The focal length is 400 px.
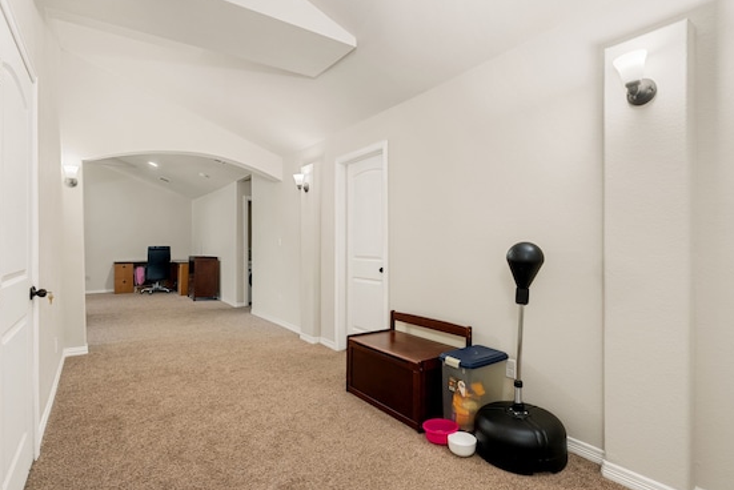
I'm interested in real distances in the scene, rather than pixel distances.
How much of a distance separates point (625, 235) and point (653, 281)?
24 cm

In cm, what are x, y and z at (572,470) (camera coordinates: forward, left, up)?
(206, -105, -116)

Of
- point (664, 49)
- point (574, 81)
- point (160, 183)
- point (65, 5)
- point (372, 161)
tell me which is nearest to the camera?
point (664, 49)

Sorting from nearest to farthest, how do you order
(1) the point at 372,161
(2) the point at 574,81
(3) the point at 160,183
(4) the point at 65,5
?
(2) the point at 574,81 < (4) the point at 65,5 < (1) the point at 372,161 < (3) the point at 160,183

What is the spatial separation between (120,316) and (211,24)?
18.0ft

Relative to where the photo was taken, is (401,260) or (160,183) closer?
(401,260)

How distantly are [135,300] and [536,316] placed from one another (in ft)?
27.9

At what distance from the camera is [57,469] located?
201 cm

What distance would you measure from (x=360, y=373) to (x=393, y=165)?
1.78 meters

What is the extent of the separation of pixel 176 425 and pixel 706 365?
2910 mm

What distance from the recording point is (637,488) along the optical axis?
1887 mm

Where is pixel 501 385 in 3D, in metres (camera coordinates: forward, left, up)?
(2.57, -0.86, -0.90)

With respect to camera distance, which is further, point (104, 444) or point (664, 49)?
point (104, 444)

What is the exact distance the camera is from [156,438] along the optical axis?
2367mm

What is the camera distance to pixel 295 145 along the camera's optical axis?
508cm

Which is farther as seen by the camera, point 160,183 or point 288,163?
point 160,183

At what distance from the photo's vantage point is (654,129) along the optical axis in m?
1.86

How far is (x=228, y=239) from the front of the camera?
26.8 feet

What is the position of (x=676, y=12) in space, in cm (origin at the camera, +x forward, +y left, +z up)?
(188, -140, 105)

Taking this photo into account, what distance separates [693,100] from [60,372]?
4935 mm

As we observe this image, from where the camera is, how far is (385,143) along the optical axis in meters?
3.62

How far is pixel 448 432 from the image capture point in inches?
93.5

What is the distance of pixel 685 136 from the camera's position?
5.82ft
